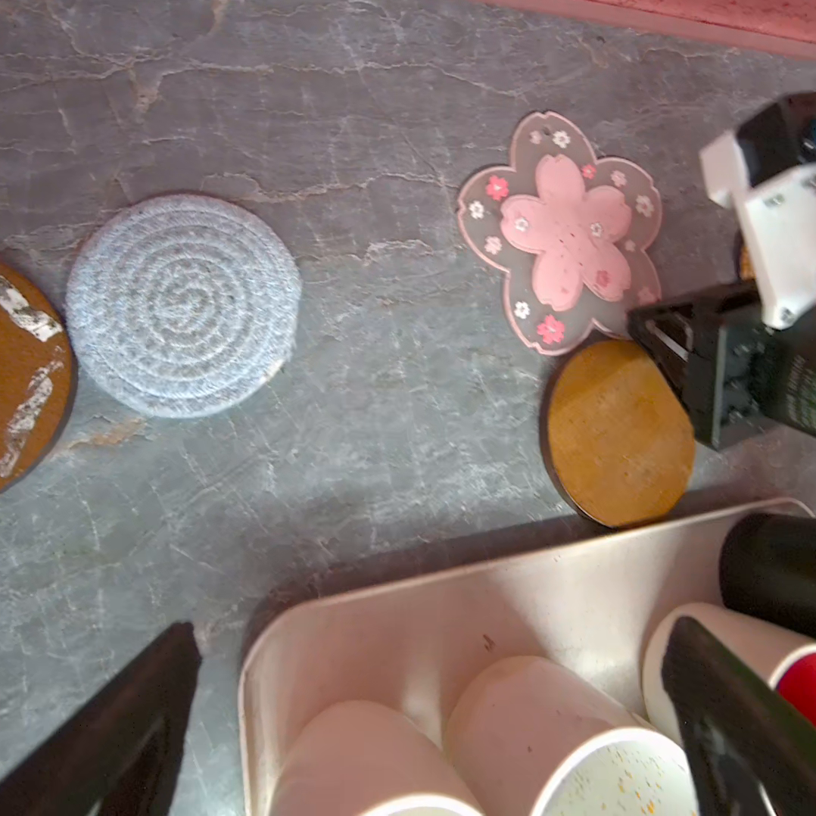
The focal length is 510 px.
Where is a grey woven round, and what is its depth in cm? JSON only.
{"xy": [182, 281], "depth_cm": 25.5}
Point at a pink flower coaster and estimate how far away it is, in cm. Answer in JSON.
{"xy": [560, 215], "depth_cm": 33.8}
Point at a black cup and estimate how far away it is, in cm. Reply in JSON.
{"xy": [808, 577], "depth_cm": 28.5}
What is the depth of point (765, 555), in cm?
31.1
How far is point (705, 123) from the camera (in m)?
0.40
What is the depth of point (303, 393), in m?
0.27
